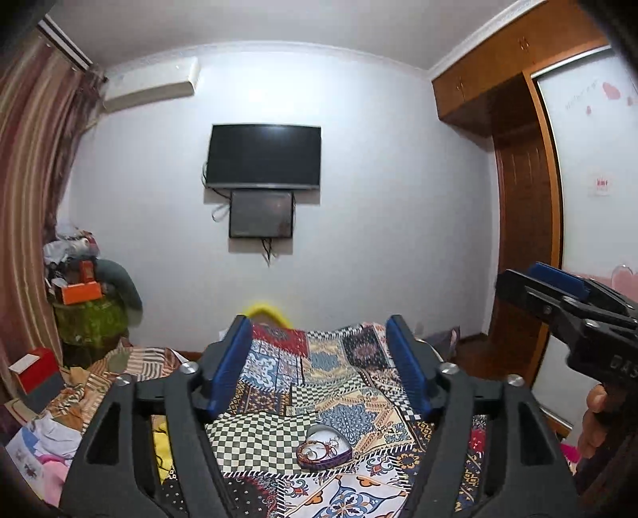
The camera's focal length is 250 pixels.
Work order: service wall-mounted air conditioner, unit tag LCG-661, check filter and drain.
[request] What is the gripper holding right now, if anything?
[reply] Nothing; its jaws are open
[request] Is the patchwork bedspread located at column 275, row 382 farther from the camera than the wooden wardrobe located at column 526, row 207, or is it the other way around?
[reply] My answer is the wooden wardrobe.
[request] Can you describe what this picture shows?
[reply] A gripper with blue-padded jaws reaches over a patchwork-patterned cloth in a cluttered room with pale walls, wall-mounted screens, an air conditioner and wooden cupboards.
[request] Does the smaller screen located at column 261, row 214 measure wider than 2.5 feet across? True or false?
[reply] false
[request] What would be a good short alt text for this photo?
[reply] Open gripper jaws above a colourful patchwork cloth in a lived-in room.
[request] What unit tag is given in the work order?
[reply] LCG-661
